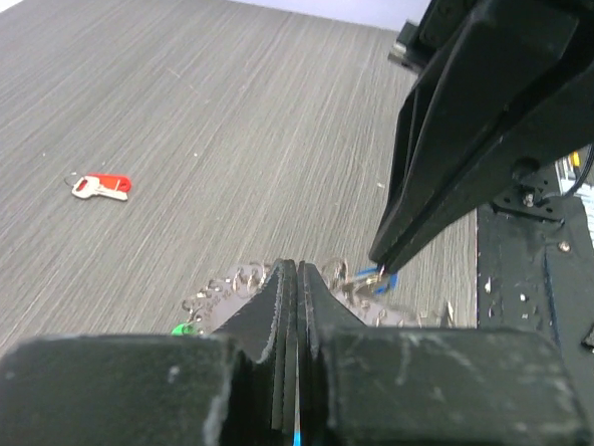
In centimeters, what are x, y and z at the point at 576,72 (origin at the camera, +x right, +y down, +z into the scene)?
(6.7, -3.6, 9.2)

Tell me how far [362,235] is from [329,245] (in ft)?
0.108

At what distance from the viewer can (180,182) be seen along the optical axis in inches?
15.14

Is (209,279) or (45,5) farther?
(45,5)

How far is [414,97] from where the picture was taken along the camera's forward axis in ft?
0.562

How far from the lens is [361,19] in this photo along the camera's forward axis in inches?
24.81

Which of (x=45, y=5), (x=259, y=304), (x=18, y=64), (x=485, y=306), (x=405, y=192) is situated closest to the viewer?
(x=259, y=304)

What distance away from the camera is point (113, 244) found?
33.5cm

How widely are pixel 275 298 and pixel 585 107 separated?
0.304 feet

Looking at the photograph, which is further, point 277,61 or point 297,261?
point 277,61

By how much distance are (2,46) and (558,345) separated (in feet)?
2.343

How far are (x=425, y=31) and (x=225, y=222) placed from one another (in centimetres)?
25.8

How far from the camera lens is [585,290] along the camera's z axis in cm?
32.2

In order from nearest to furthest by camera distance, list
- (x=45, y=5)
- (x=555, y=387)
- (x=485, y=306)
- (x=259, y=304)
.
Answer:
(x=555, y=387), (x=259, y=304), (x=485, y=306), (x=45, y=5)

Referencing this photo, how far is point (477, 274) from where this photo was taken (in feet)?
1.093

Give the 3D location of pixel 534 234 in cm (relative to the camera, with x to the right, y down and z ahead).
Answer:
(22.1, 1.1, 36.0)

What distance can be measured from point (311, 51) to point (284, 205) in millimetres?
296

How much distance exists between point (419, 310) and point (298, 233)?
121 mm

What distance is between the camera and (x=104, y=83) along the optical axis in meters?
0.482

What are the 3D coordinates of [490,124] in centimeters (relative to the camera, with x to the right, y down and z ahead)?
(5.9, -3.0, 11.8)

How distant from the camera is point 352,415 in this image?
30 millimetres

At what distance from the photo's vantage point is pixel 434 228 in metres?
0.154

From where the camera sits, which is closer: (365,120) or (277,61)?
(365,120)
